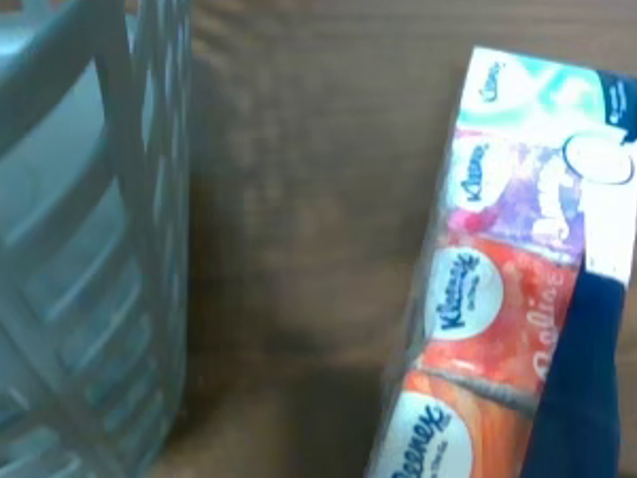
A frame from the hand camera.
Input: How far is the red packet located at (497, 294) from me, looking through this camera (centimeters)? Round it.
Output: 22
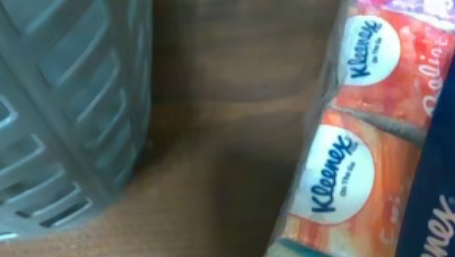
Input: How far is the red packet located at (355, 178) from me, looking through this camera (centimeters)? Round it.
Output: 18
